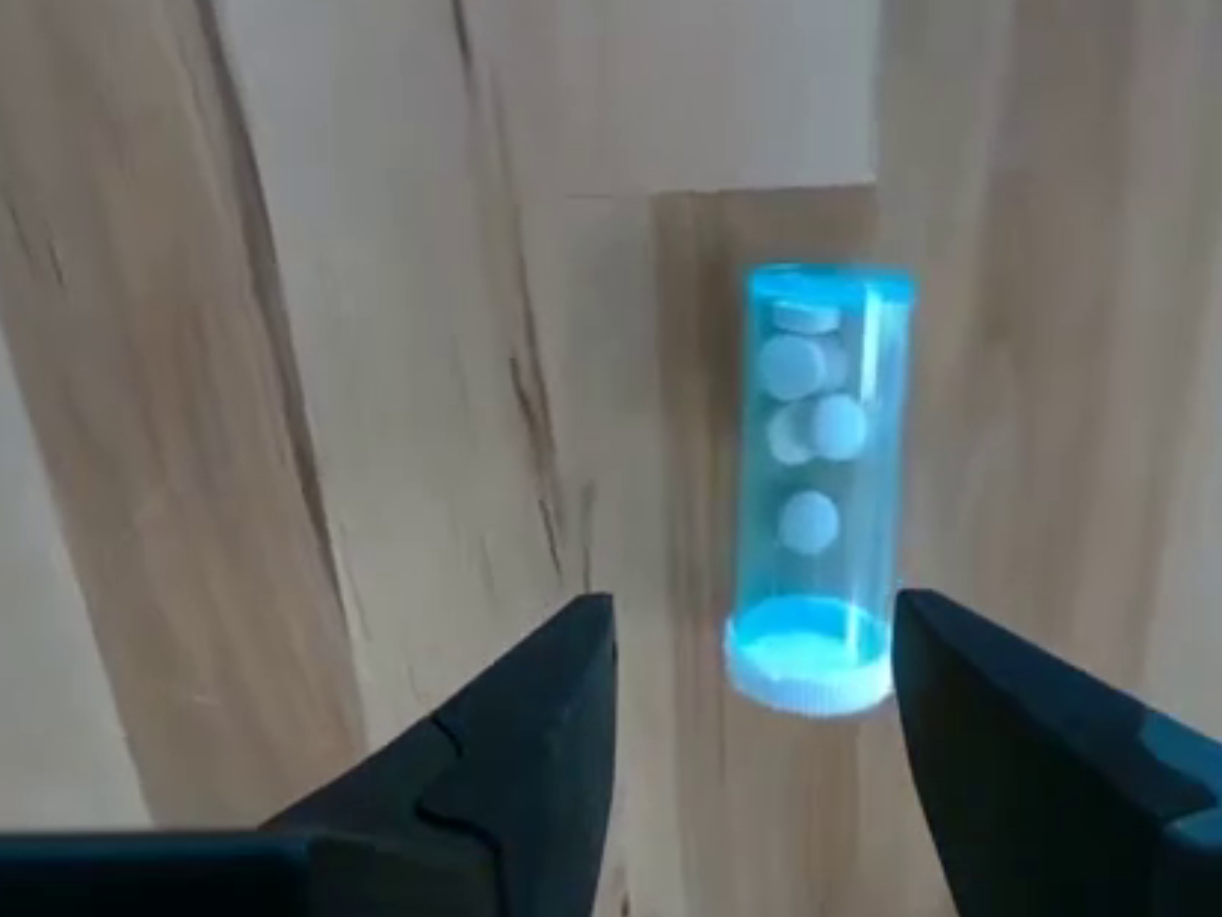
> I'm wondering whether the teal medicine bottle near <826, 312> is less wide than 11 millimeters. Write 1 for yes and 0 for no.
0
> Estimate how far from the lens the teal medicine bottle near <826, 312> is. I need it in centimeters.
Around 13.2 centimeters.
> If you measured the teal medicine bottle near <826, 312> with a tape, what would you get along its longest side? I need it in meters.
Around 0.064 meters.
